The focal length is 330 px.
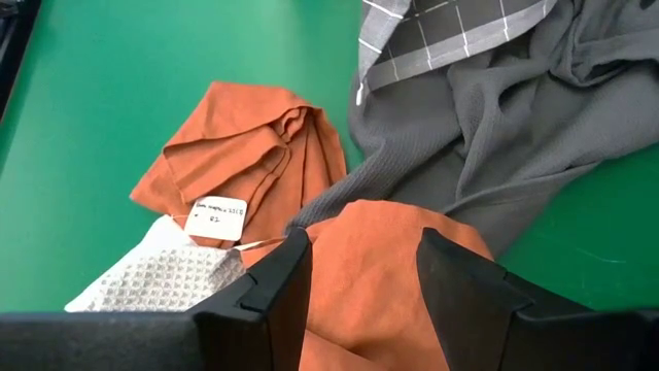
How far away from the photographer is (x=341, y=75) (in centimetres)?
34.7

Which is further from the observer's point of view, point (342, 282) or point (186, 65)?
point (186, 65)

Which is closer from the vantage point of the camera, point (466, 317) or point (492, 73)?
point (466, 317)

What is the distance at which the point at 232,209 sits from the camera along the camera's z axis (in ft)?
0.94

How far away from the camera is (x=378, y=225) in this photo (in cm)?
19.1

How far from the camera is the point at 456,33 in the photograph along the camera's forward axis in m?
0.31

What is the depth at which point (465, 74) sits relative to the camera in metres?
0.28

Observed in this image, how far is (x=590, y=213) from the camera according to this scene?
0.27 metres

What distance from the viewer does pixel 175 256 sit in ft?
0.89

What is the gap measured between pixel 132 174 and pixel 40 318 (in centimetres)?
34.2

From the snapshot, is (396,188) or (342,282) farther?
(396,188)

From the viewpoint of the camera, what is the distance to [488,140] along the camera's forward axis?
0.814 feet

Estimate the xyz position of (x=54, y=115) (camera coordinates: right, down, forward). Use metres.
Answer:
(-0.315, -0.082, 0.373)

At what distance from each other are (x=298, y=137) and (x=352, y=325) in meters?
0.17

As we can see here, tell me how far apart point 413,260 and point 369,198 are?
85 mm

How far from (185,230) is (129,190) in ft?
0.30

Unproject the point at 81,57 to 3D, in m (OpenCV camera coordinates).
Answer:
(-0.305, -0.160, 0.401)

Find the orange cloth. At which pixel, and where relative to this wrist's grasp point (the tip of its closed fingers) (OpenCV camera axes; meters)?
(360, 268), offset (0.006, 0.026, 0.079)
